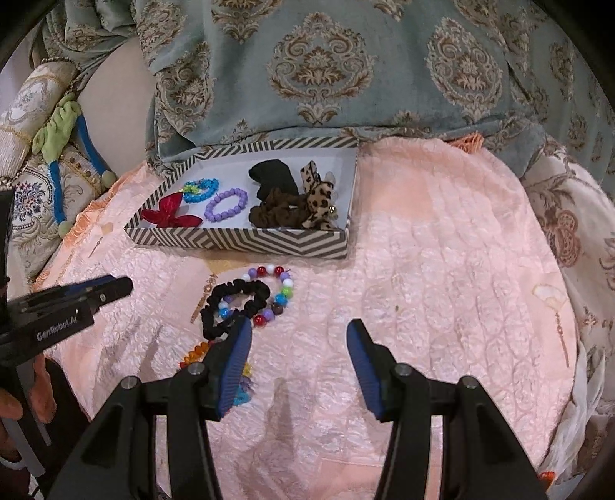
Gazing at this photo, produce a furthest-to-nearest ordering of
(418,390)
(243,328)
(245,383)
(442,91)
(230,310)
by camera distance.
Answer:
(442,91) > (230,310) > (245,383) > (243,328) > (418,390)

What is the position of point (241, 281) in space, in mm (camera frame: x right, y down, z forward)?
(-52, 17, 212)

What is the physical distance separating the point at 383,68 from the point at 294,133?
0.716 feet

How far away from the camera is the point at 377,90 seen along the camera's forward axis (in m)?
0.325

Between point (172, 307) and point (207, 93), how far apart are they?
450 mm

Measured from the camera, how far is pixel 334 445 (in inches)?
4.60

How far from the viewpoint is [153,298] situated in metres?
0.234

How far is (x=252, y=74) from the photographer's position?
363 millimetres

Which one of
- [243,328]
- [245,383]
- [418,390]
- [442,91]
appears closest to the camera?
[418,390]

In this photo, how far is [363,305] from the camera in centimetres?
18.9

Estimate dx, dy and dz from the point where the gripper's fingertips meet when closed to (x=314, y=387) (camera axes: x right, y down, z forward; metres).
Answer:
(0.011, 0.052, 0.020)

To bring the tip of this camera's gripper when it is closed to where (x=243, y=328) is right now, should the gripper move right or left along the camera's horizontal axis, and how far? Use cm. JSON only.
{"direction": "left", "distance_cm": 2.7}

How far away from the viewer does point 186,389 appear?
63 mm

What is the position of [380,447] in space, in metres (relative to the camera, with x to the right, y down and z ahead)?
(0.053, 0.118, 0.110)

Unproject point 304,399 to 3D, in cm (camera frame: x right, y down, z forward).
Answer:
(0.5, 9.5, 14.4)

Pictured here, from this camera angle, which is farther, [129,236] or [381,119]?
[381,119]

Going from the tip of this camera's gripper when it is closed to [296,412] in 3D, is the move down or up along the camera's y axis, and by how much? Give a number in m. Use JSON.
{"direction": "down", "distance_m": 0.066}

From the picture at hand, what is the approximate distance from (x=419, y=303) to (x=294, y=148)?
31.5 centimetres

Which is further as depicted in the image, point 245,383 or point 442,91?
point 442,91

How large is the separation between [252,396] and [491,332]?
19.9cm

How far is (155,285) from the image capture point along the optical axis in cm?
24.9

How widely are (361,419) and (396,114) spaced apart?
449 millimetres

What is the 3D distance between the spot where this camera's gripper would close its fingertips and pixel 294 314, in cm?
6.6

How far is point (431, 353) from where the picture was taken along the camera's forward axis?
0.147 metres

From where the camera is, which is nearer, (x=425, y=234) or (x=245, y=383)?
(x=245, y=383)

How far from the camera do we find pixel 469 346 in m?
0.140

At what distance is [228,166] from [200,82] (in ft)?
0.872
